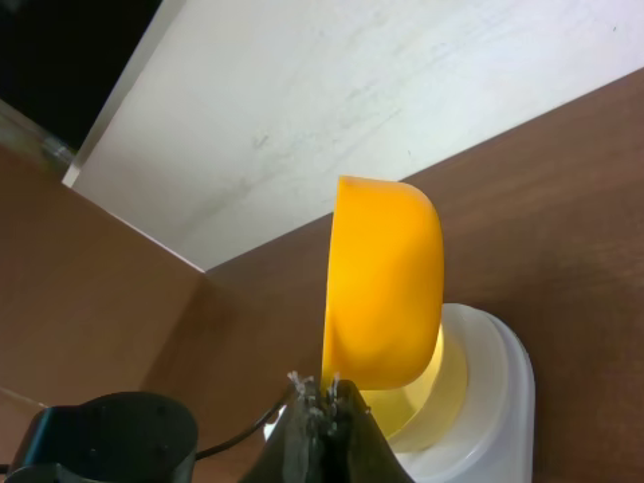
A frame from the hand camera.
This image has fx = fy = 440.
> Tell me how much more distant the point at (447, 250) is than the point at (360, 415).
39.6cm, approximately.
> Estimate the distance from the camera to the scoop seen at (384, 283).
The depth is 11.1cm.
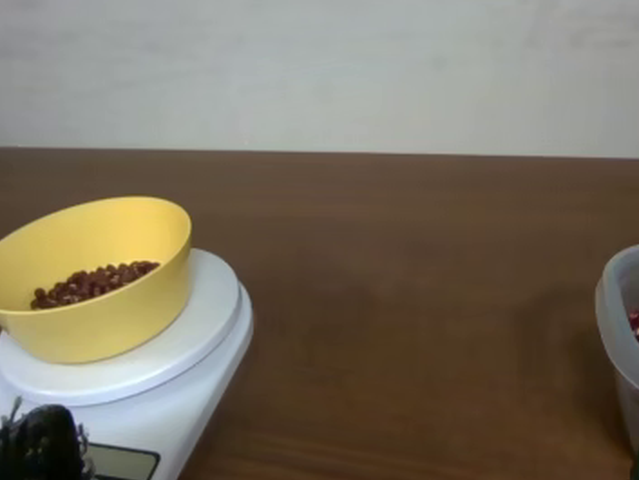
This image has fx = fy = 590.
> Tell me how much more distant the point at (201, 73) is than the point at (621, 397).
37.8cm, approximately.
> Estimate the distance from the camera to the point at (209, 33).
The depth is 62.0cm.
